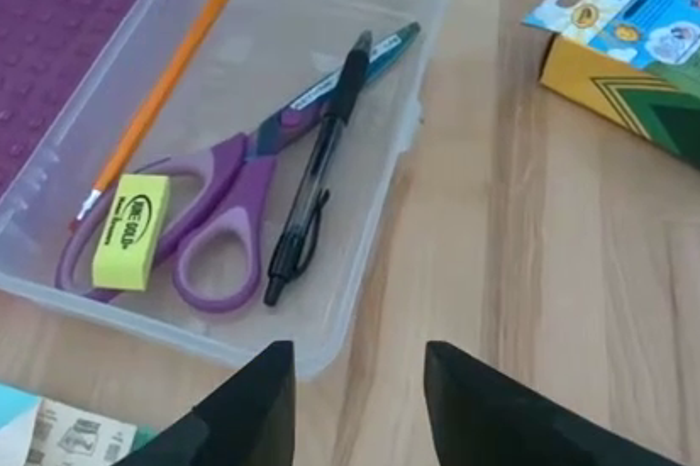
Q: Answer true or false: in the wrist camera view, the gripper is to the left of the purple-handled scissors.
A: false
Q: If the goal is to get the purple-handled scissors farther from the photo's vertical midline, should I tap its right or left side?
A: right
